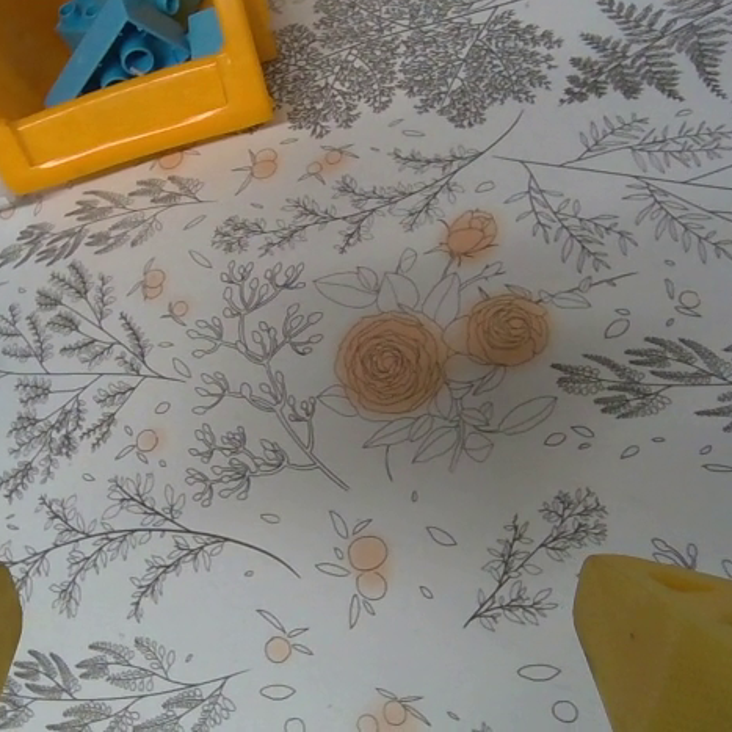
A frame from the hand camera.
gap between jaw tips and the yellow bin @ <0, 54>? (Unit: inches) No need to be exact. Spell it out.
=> Ten inches.
